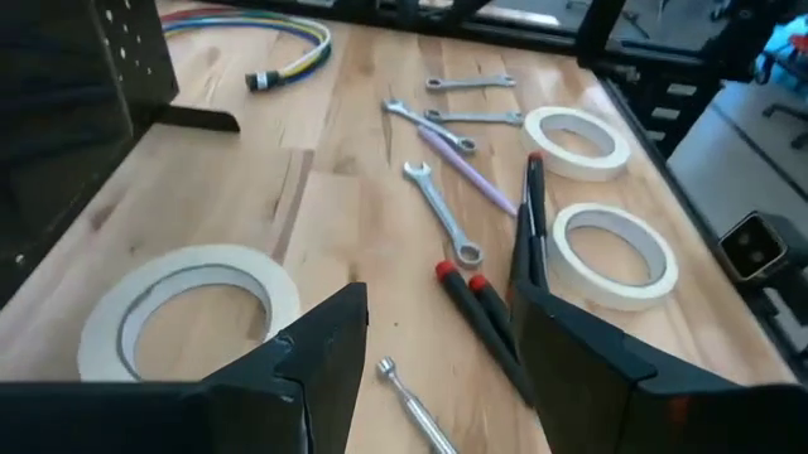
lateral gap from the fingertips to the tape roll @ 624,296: 14.5 cm to the right
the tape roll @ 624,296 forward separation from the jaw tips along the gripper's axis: 16.3 cm
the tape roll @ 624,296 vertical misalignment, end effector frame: 8.9 cm down
